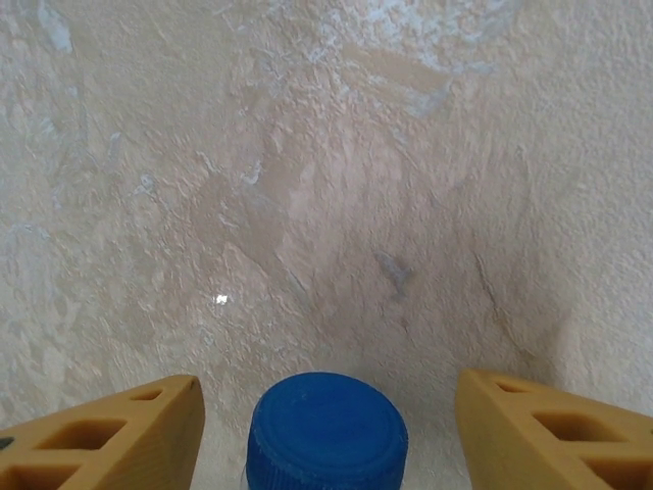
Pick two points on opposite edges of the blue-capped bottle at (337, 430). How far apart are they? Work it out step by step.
Physical size ≈ 3.1 cm
Opposite edges: (250, 430), (406, 430)
Apparent size = 406 - 250 = 156 px
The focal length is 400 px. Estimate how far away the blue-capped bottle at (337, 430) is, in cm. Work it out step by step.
Depth = focal length × physical size / apparent size = 400 × 3.1 / 156 = 7.9 cm
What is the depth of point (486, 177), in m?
0.081
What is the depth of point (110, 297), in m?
0.135
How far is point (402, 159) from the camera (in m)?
0.087
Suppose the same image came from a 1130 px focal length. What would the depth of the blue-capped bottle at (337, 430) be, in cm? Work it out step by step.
Depth = focal length × physical size / apparent size = 1130 × 3.1 / 156 = 22.5 cm
